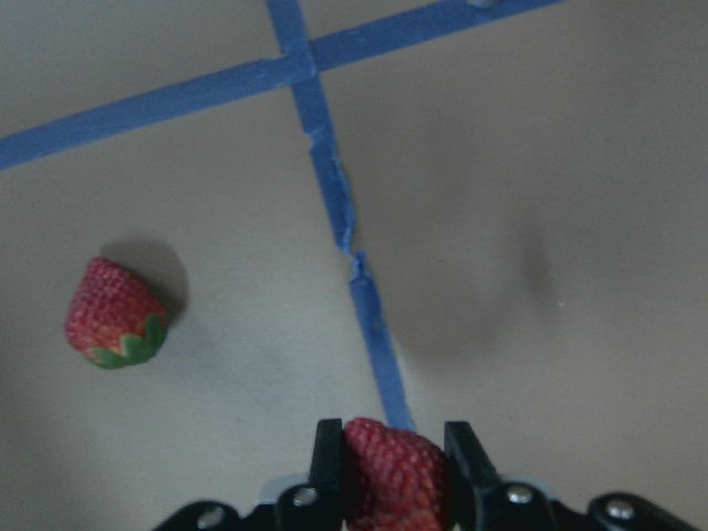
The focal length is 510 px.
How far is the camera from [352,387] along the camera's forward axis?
194 millimetres

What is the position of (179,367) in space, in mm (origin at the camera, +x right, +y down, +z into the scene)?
(-67, 38, 196)

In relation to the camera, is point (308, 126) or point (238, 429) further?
point (238, 429)

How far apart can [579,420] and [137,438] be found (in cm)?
17.2

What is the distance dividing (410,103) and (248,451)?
0.477 feet

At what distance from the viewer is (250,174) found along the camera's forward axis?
0.174 meters

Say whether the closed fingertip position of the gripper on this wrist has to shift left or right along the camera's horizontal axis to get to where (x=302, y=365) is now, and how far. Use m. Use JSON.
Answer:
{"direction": "left", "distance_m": 0.032}

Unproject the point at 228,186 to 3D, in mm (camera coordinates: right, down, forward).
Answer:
(-43, -28, 176)

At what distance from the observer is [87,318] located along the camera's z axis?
6.38 inches

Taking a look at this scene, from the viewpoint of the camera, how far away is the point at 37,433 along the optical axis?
0.687 feet

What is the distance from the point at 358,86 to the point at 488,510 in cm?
12.6

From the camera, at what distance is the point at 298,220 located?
0.177 meters

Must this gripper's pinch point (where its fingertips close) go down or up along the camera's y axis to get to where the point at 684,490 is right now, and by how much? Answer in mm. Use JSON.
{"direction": "down", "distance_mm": 28}

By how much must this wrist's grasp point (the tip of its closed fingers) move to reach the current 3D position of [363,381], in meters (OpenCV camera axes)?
(-0.009, -0.015, 0.032)

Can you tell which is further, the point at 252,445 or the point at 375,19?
the point at 252,445

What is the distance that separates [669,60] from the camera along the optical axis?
0.156m

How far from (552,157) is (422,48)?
0.055 metres

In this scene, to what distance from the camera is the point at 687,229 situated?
0.170 metres

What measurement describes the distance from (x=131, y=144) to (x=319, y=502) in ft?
0.431

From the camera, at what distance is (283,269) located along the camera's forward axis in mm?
183

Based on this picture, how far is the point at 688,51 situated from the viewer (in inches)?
6.11

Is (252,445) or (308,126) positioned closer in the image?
(308,126)

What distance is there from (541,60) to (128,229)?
0.149 meters

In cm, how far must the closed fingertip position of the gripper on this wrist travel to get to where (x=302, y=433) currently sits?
5.2

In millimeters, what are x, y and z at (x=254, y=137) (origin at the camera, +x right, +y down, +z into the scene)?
(-33, -43, 171)
